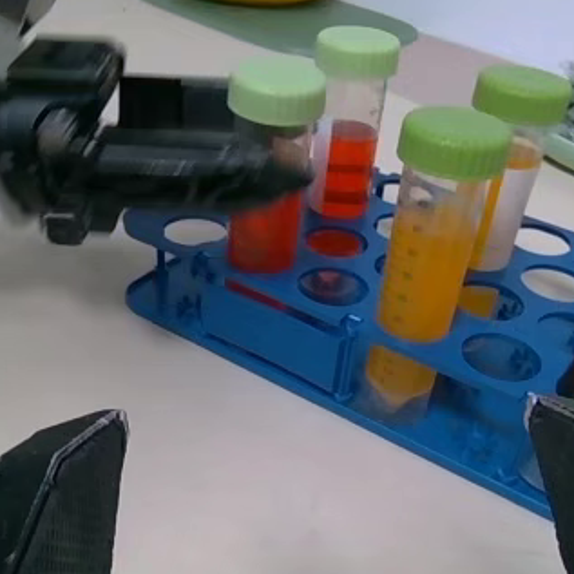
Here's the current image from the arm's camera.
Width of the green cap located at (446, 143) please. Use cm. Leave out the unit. 3.3
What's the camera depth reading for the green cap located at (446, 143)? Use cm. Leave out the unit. 21.6
